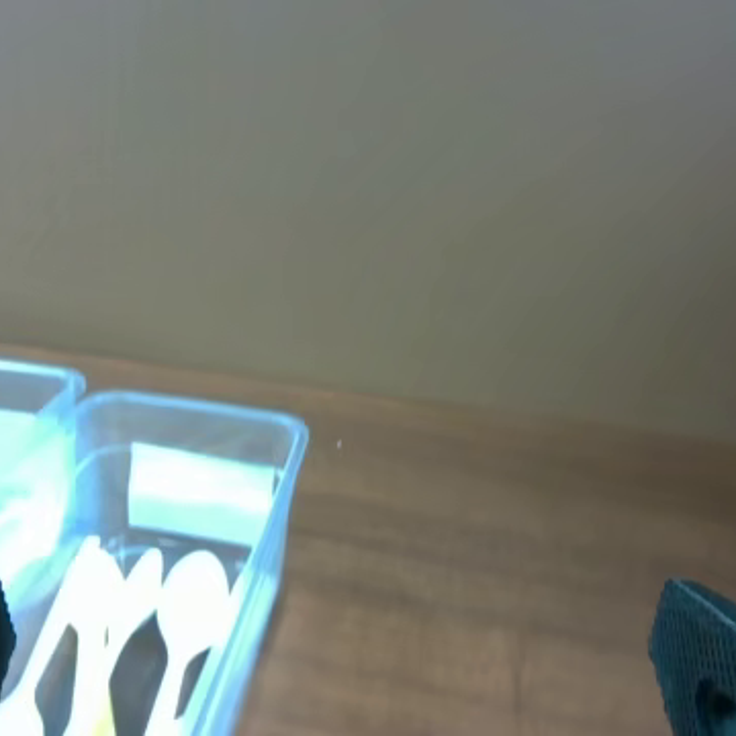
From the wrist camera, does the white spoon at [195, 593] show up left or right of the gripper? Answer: Left.
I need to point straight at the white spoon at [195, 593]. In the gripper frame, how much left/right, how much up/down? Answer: Left 0.075 m, down 0.191 m.
